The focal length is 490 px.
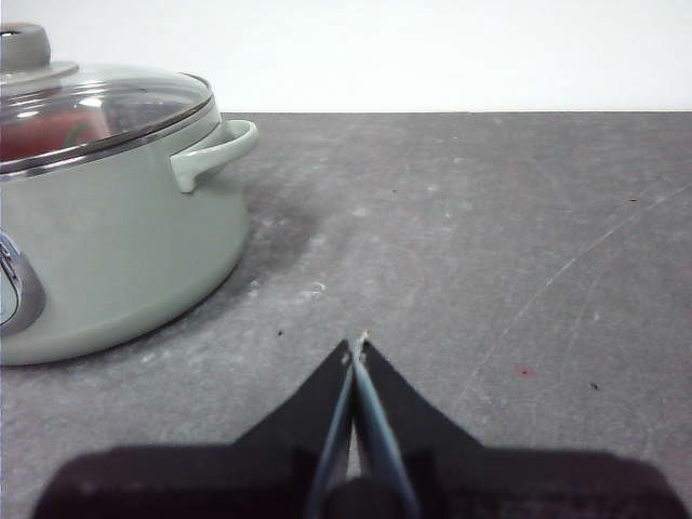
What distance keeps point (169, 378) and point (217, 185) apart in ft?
0.431

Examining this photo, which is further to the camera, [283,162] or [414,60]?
[414,60]

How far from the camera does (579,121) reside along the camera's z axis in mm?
659

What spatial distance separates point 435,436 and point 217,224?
11.30 inches

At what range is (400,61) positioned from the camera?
731 mm

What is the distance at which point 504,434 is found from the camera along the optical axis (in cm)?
25.3

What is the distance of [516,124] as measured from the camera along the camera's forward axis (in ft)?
2.199

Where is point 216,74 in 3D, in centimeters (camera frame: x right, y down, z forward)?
(-22.6, -30.3, 80.5)

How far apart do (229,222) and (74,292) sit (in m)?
0.116

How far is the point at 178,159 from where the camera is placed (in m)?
0.296

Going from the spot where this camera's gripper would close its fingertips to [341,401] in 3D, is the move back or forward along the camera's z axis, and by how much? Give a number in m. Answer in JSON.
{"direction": "back", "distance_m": 0.034}

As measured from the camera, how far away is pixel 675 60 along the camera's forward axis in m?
0.644

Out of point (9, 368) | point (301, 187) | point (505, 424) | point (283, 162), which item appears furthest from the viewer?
point (283, 162)

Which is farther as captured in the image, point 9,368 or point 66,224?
point 9,368

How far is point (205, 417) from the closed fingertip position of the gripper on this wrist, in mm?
178

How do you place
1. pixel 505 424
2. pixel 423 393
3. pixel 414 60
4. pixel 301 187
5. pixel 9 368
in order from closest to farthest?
pixel 505 424 → pixel 423 393 → pixel 9 368 → pixel 301 187 → pixel 414 60

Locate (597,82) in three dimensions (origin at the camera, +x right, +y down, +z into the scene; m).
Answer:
(0.338, -0.244, 0.683)

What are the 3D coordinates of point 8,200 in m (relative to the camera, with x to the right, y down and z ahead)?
(-0.176, -0.029, 0.248)

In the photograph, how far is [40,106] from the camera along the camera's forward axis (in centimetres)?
33.2

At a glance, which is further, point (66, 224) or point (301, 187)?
point (301, 187)

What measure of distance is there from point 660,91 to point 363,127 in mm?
408

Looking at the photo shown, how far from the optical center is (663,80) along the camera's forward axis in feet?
2.167

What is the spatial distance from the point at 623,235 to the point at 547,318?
0.453 ft

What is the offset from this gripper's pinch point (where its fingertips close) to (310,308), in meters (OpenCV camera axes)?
(-0.032, 0.011, 0.221)

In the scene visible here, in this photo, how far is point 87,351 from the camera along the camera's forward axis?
1.014 feet

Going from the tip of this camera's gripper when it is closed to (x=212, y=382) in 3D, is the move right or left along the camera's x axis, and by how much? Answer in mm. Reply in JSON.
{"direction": "left", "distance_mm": 87}

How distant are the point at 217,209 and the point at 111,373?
0.414 feet
